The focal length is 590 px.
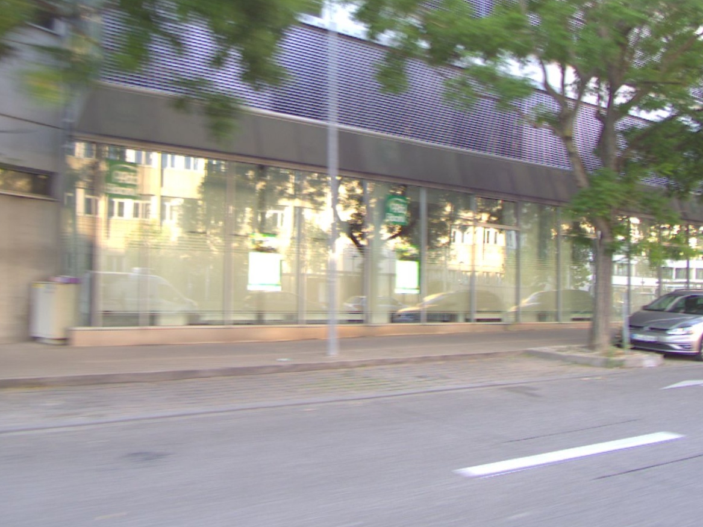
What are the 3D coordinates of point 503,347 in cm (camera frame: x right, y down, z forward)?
(321, 174, 1310)

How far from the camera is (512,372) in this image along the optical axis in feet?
34.3

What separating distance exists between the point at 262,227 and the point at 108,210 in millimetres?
3801

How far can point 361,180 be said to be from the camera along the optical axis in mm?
14734

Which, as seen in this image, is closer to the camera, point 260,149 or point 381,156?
point 260,149

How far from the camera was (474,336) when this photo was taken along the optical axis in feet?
47.6

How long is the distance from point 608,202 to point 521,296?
20.8 feet

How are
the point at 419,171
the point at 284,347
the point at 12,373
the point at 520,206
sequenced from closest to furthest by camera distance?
1. the point at 12,373
2. the point at 284,347
3. the point at 419,171
4. the point at 520,206

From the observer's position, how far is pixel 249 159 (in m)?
13.0

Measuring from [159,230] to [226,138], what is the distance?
5742 mm

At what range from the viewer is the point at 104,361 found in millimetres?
8631

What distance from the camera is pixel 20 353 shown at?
8.95 meters

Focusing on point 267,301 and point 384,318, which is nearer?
point 267,301

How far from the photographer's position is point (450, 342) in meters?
13.3

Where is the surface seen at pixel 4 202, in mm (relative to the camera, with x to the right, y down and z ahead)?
(-6463, -1114, 10417)

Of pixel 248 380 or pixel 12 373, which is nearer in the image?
pixel 12 373

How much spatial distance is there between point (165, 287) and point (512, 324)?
33.9 feet

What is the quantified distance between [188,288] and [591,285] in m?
8.54

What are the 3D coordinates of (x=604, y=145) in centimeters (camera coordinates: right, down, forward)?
(524, -237, 1328)

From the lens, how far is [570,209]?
12297mm

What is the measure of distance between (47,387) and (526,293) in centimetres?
1472

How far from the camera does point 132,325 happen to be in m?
11.2

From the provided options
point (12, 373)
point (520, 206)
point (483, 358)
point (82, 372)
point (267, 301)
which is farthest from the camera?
point (520, 206)
